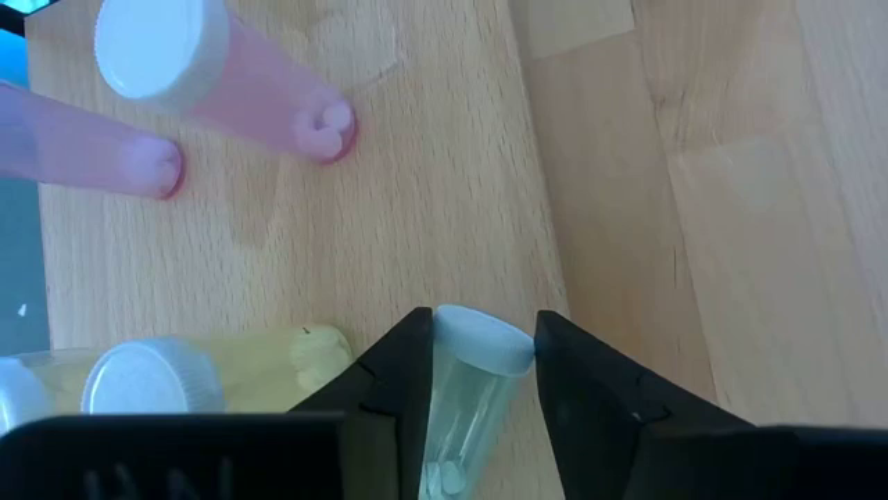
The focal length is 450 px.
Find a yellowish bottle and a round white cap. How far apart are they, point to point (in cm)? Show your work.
Yellowish bottle: pixel (247, 374), depth ≈ 9.3 cm
Round white cap: pixel (489, 345), depth ≈ 11.1 cm
Offset across the image ≈ 5.2 cm
Depth offset = 11.1 - 9.3 = 1.8 cm
Straight-line distance = sqrt(offset across the image^2 + depth offset^2) = sqrt(5.2^2 + 1.8^2) = 5.5 cm
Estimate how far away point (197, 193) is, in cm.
15.6
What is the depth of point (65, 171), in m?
0.129
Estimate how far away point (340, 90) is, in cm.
14.0
